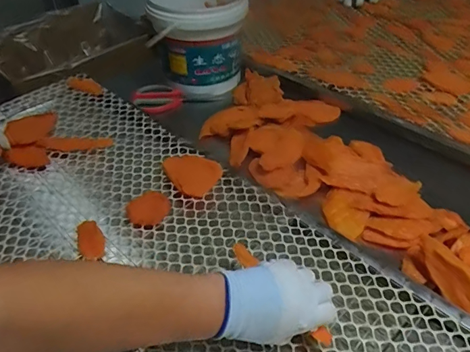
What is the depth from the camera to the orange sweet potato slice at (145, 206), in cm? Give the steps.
Edges: (125, 208), (170, 208)
True size parallel to the image plane ≈ 7.0 cm
Apparent size = 170 − 125 = 45 px
Focal length ≈ 420 px
Distance = focal length × true size ÷ apparent size = 420 × 7.0 ÷ 45 = 65.3 cm
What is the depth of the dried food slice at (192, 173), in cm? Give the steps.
Edges: (163, 170), (222, 170)
True size parallel to the image plane ≈ 9.6 cm
Apparent size = 222 − 163 = 59 px
Distance = focal length × true size ÷ apparent size = 420 × 9.6 ÷ 59 = 68.3 cm
